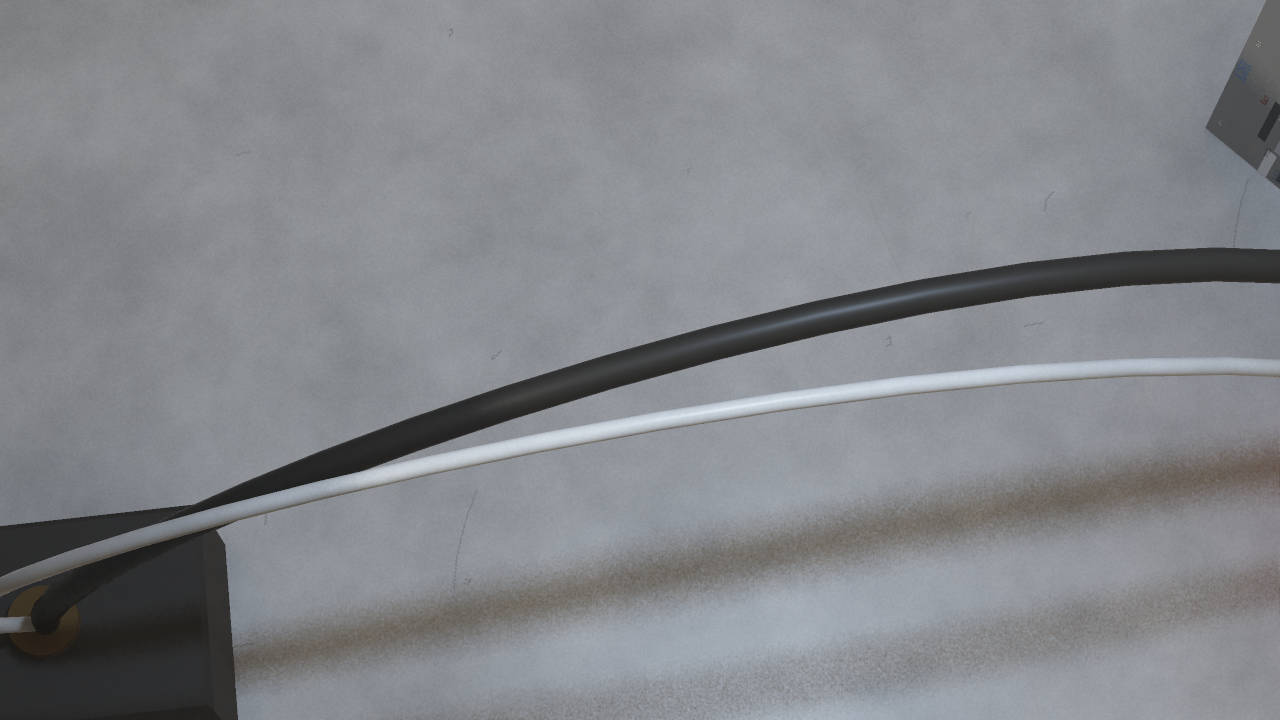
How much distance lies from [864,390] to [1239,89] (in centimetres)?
32.8

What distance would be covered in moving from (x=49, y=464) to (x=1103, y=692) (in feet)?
1.254

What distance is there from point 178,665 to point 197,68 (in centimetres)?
24.7

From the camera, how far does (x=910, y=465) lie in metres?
1.042

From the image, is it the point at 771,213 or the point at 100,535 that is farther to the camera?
the point at 771,213

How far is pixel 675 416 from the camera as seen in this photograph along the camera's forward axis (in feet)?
2.487

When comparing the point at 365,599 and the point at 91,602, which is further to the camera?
the point at 365,599

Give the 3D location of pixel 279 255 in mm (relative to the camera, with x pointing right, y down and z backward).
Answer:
(-132, -38, -1067)

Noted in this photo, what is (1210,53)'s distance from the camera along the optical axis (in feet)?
3.568

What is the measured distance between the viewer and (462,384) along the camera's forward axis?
105.2cm

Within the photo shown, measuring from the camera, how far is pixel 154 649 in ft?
3.153

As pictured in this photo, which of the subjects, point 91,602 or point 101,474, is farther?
point 101,474

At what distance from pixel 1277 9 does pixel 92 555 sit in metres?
0.432

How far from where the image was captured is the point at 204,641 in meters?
0.962

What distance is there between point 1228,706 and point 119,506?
0.397 metres

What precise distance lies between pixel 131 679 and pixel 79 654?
19 mm

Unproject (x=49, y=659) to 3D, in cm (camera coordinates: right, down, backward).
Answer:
(-19.4, 9.9, -96.0)

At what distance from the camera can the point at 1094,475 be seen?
1040 mm

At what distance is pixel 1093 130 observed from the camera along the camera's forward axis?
1.079 metres

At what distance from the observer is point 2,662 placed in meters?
0.960

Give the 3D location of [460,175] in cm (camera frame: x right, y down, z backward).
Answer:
(-6.6, -6.8, -107.6)
